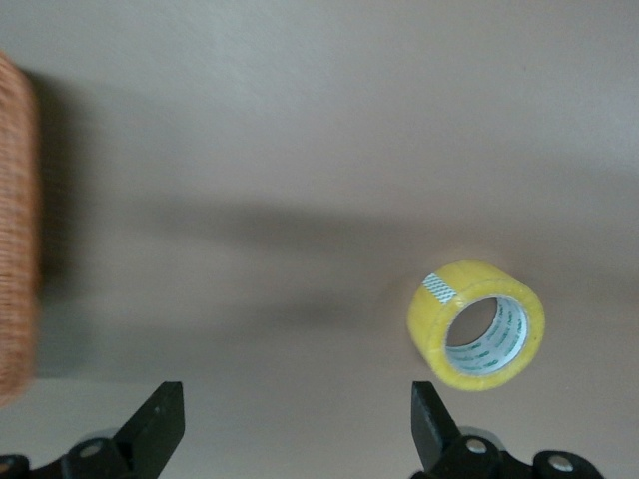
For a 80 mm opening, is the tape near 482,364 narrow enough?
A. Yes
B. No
B
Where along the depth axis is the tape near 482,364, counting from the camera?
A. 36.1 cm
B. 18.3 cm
A
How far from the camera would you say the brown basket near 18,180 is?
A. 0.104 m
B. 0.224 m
B
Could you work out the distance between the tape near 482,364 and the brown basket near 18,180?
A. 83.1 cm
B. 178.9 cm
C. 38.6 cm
C
